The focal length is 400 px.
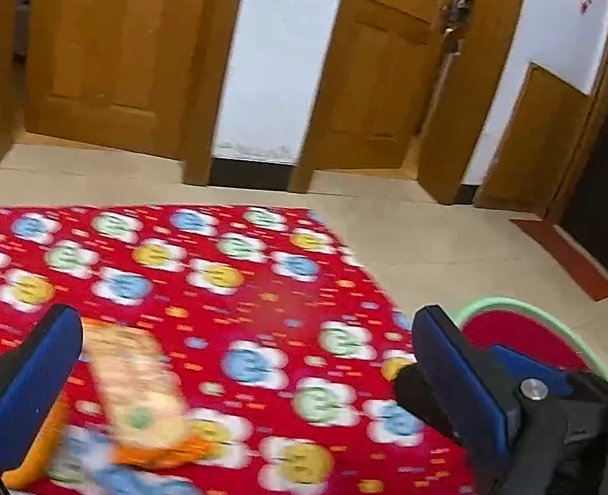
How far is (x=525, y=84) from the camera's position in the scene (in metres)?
1.754

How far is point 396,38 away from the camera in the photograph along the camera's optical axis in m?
1.737

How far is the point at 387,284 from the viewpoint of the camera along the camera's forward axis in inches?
53.07

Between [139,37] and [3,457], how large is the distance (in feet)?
5.405

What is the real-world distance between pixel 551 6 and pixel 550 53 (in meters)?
0.266

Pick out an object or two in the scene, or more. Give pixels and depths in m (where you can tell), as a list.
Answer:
- long orange snack wrapper (137, 392): 0.180 m
- orange packet (35, 457)
- bin (522, 324): 0.417 m
- red flower-print tablecloth (256, 282): 0.315 m

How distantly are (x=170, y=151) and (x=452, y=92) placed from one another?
150.7cm

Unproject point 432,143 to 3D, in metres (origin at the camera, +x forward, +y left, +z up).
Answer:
(2.139, -0.752, 0.575)

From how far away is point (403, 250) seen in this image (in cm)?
156.7

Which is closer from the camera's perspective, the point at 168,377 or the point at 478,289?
the point at 168,377

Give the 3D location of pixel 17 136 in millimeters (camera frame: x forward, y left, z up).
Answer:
(1401, 1299, 475)

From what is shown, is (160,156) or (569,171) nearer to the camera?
(160,156)

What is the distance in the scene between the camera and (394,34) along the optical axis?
1.714 metres

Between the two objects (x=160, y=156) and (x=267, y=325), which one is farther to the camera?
(x=160, y=156)

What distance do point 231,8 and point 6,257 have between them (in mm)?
1233

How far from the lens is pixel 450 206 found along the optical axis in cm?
206.8

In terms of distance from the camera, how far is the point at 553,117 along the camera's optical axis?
6.379 ft

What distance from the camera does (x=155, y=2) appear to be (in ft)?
4.072
